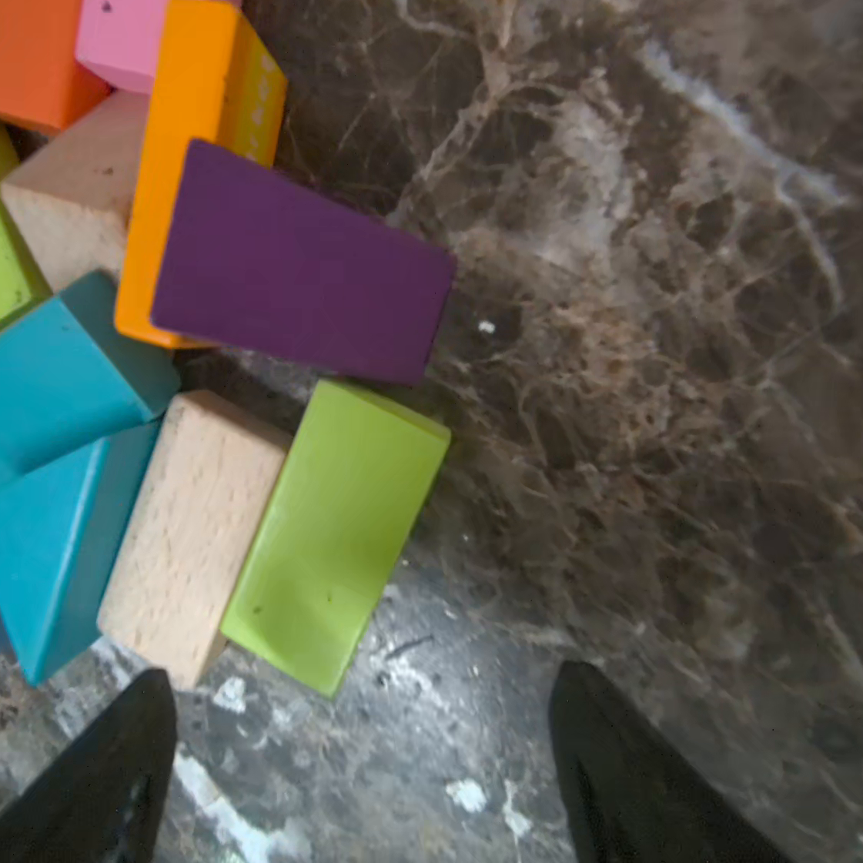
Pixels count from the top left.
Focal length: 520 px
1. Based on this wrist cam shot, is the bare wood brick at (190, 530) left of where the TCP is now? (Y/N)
Y.
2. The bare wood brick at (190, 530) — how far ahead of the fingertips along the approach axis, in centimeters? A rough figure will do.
3 cm forward.
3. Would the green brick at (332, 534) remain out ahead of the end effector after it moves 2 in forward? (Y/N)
N.
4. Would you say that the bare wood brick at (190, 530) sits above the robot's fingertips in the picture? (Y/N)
Y.
